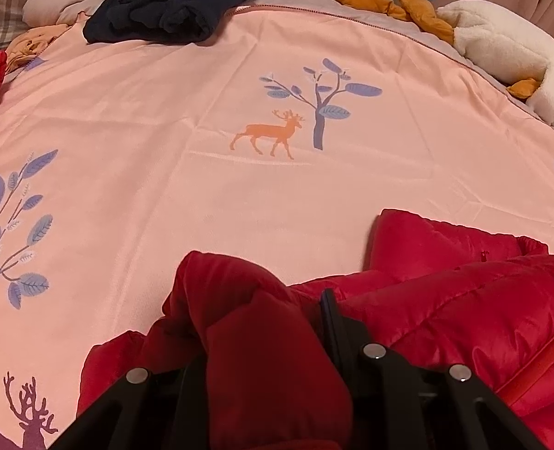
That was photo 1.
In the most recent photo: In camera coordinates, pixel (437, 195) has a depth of 0.245 m.
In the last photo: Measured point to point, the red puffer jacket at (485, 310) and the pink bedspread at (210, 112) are 0.276 m apart.
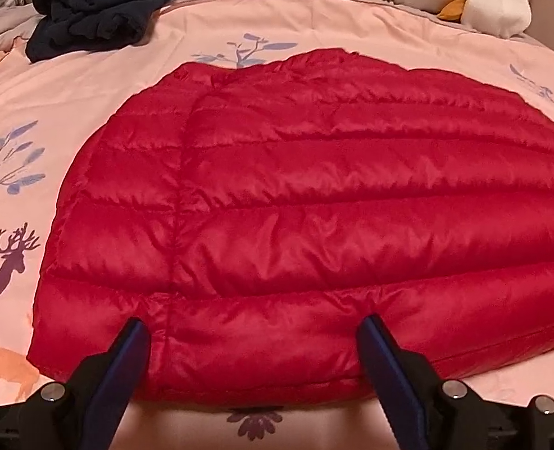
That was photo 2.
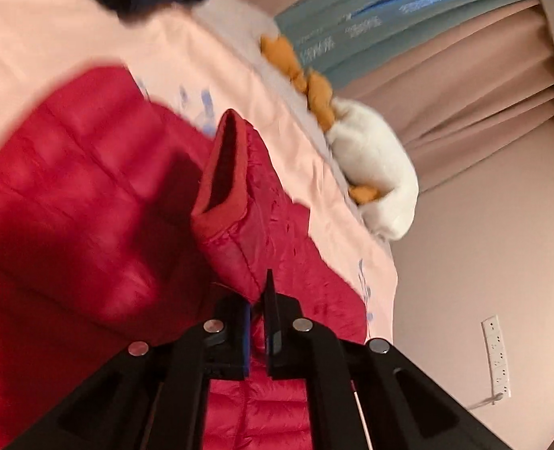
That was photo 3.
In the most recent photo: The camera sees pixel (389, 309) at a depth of 0.788 m.
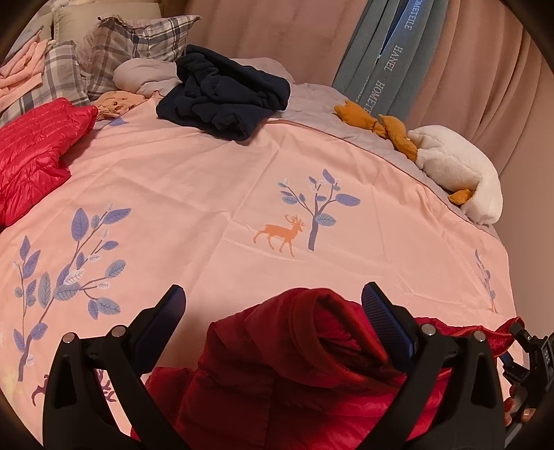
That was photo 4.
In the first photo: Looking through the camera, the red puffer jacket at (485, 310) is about 0.108 m away.
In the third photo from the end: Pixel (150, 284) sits 0.117 m from the camera.
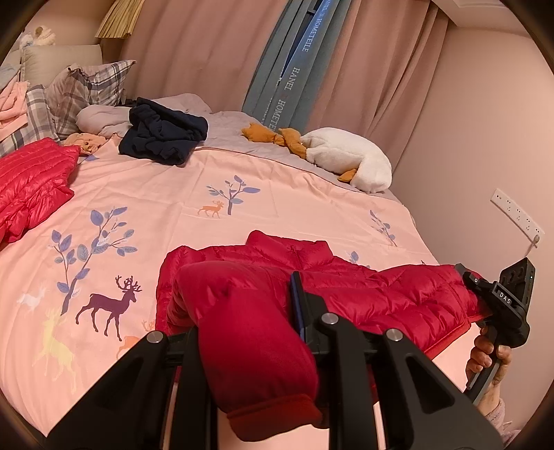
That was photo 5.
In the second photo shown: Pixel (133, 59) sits 0.476 m from the camera.
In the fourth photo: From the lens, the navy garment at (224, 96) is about 0.383 m away.
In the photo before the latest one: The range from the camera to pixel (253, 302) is 0.215 m.
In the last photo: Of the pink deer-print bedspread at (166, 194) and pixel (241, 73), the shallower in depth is the pink deer-print bedspread at (166, 194).
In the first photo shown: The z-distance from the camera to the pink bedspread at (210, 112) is 0.262 m.
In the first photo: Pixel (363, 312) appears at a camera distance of 0.114 m.
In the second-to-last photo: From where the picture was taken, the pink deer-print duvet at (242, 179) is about 0.353 m away.
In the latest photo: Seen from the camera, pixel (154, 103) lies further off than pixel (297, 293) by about 0.470 m.
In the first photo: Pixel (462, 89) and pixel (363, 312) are 0.494 m apart.
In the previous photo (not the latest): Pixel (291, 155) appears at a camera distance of 0.464 m.
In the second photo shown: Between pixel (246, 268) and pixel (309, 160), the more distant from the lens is pixel (309, 160).
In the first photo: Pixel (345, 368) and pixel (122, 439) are 0.066 m apart.
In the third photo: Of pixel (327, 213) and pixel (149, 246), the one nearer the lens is pixel (149, 246).
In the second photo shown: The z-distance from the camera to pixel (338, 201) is 0.134 m.
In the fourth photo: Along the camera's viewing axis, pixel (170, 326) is 0.086 m out.
